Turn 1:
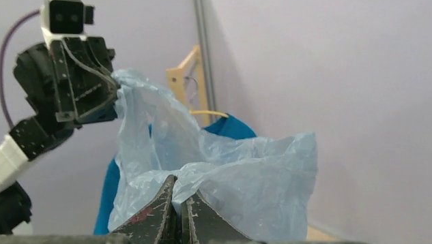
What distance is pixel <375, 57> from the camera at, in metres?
~0.754 m
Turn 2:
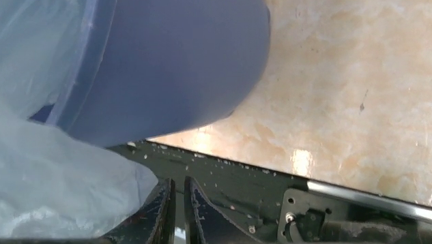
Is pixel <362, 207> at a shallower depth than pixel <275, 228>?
Yes
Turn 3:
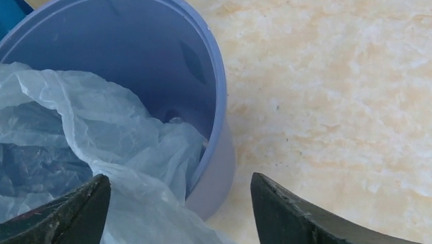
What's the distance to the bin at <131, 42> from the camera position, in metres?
~0.331 m
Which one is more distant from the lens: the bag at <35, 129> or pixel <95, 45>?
Pixel <95, 45>
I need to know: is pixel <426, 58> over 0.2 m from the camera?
Yes
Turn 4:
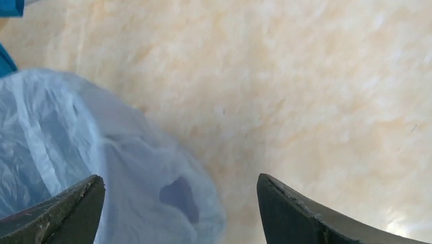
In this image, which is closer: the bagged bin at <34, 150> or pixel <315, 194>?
The bagged bin at <34, 150>
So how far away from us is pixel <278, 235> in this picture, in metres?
~0.116 m
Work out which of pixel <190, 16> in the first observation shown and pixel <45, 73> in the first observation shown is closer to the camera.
Pixel <45, 73> in the first observation shown
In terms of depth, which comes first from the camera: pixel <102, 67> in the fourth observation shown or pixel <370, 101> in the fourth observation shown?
Pixel <370, 101> in the fourth observation shown
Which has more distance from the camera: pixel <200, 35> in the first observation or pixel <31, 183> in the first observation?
Pixel <200, 35> in the first observation
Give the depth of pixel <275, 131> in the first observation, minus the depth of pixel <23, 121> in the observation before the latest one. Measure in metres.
0.791 m
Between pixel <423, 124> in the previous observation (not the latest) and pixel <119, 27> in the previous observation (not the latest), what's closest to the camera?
Pixel <119, 27> in the previous observation (not the latest)
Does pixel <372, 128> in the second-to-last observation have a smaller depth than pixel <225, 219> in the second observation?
No
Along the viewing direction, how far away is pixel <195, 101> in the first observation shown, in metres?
~1.146 m
